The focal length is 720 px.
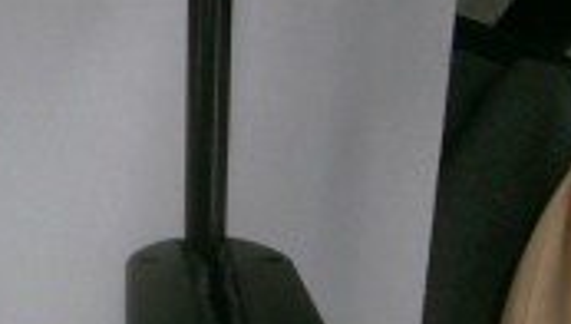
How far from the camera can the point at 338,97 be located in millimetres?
248

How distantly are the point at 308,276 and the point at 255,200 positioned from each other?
0.028 meters

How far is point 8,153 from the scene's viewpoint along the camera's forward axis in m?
0.201

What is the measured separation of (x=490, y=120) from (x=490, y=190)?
0.033m

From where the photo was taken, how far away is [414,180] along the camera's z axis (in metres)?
0.246

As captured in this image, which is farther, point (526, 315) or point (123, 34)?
point (526, 315)

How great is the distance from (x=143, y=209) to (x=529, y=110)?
211mm

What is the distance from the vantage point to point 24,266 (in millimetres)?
191

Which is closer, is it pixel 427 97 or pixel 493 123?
pixel 427 97

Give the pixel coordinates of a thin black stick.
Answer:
[206,41]

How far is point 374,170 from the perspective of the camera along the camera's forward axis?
0.797ft

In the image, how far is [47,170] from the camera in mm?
203

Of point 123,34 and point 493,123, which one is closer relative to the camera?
point 123,34

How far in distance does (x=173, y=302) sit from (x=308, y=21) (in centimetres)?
17.9

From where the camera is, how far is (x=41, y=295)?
0.190m

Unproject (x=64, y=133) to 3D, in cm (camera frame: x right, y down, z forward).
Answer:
(-6.6, -0.9, 20.9)

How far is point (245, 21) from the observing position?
24.6 cm

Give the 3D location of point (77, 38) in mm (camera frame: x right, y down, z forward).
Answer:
(-65, -39, 221)
